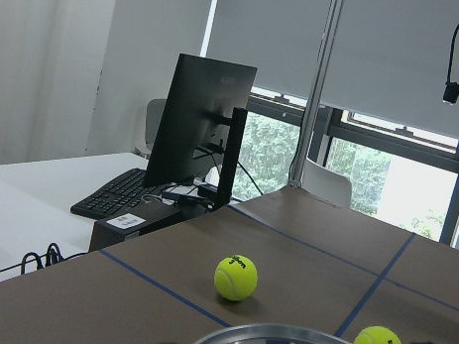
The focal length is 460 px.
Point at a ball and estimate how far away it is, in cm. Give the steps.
Position in the image: (235, 274)
Edges: (235, 255), (235, 300)
Size in the image = 300 - 255 = 45 px
Actual size: about 6.6 cm
Distance = focal length * actual size / size in the image = 460 * 6.6 / 45 = 67.5 cm
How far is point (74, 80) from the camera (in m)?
2.360
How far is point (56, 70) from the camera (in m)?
2.413
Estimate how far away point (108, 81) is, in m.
2.355
